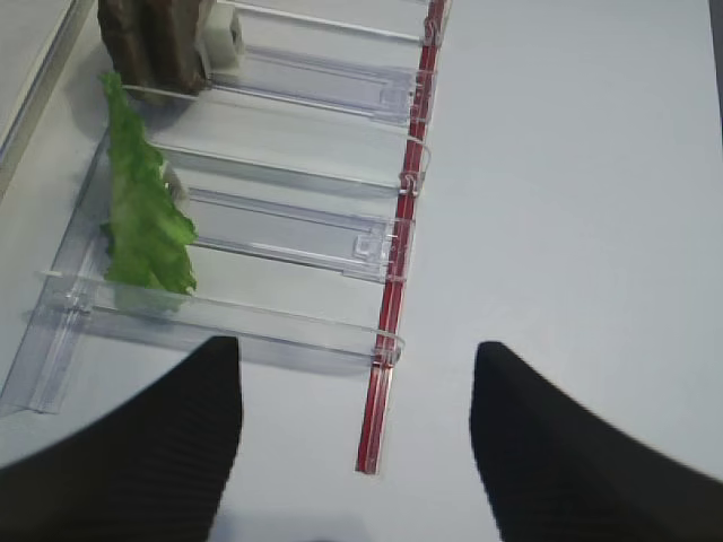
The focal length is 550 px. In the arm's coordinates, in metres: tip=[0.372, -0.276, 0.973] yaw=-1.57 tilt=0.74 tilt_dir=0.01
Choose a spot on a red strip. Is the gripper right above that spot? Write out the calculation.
Red strip: at (380, 381)
Where the gripper would land: (362, 420)
Gap right in the picture ~ 0.009 m
Gap up in the picture ~ 0.020 m
Picture right, in the arm's axes = (cos(yaw), sin(yaw)) = (cos(-1.57), sin(-1.57)) = (0.001, -1.000)
Picture up, in the arm's axes = (-sin(yaw), cos(yaw)) = (1.000, 0.001)
Move = gap right * picture right + gap up * picture up = 0.009 * (0.001, -1.000) + 0.020 * (1.000, 0.001) = (0.020, -0.009) m
New position = tip + move = (0.372, -0.276) + (0.020, -0.009) = (0.392, -0.285) m
Distance to move = sqrt(0.020**2 + (-0.009)**2) = 0.022 m
Lined up (within 0.02 m)? 0.022 >= 0.02, so no
